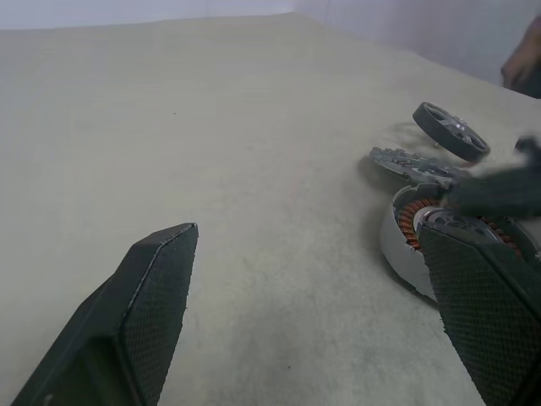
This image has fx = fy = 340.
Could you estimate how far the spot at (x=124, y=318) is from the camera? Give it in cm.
5.9 cm
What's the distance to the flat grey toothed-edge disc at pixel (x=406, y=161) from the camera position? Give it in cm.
25.6 cm
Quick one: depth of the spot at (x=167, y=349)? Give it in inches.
3.0 in
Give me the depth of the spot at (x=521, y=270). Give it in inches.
2.6 in
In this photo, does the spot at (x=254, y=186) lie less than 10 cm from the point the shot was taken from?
no
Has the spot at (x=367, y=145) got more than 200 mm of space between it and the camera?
yes
